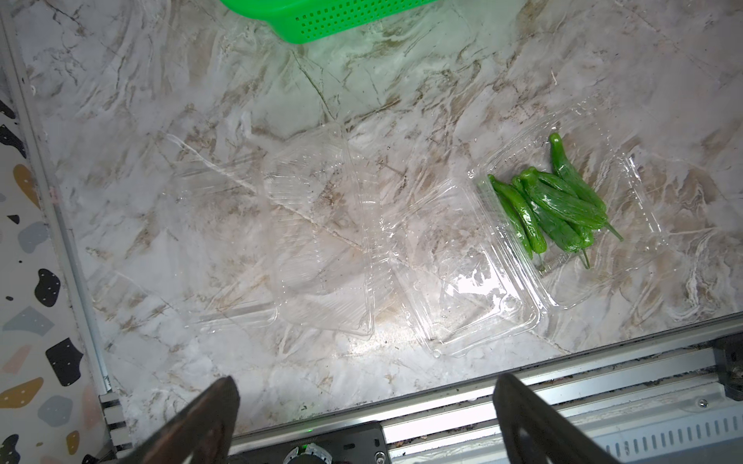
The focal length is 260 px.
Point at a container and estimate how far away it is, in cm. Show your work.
Pixel: (478, 294)
Edge pixels: (401, 296), (636, 169)
Apparent size = √((636 − 401)² + (296 − 169)²) = 267 px
Physical size ≈ 31.2 cm
Depth = focal length × physical size ÷ apparent size = 260 × 31.2 ÷ 267 = 30.4 cm
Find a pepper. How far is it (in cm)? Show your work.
Pixel: (504, 189)
Edge pixels: (502, 182), (545, 251)
Apparent size = √((545 − 502)² + (251 − 182)²) = 81 px
Physical size ≈ 8.8 cm
Depth = focal length × physical size ÷ apparent size = 260 × 8.8 ÷ 81 = 28.2 cm
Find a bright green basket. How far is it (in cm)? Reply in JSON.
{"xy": [303, 20], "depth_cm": 25.6}
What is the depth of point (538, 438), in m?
0.071
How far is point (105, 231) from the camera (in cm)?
32.8
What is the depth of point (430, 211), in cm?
31.6
